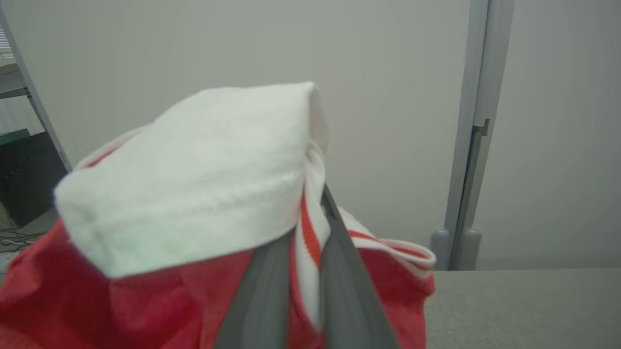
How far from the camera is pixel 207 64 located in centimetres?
49.6

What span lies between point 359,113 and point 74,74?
2.258 ft

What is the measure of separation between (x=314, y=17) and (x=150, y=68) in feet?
1.24

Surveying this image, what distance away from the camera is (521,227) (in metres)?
0.53

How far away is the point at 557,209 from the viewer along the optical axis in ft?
1.64

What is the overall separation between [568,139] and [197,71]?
30.28 inches

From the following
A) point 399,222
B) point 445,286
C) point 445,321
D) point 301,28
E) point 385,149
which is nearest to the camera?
point 445,321

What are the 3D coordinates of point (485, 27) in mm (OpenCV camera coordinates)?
(311, -247, 403)

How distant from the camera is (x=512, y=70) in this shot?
1.367 feet

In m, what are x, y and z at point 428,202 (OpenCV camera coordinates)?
(0.273, 0.081, 0.542)

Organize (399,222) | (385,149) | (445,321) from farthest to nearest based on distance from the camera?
(399,222)
(385,149)
(445,321)

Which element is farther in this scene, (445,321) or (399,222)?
(399,222)

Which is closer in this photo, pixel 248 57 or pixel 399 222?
pixel 248 57

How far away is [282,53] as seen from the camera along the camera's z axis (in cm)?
46.7

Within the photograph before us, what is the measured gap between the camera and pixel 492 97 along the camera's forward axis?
44.1 centimetres

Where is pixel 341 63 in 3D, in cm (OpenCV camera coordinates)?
(6.2, -20.1, 45.8)

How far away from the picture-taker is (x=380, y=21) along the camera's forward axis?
1.381 feet

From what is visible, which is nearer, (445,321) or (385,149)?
(445,321)

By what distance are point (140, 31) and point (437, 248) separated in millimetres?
836

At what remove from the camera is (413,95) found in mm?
459

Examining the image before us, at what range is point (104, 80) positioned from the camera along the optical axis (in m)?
0.55

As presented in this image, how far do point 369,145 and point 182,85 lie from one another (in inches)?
17.12

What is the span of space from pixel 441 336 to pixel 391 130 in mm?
359
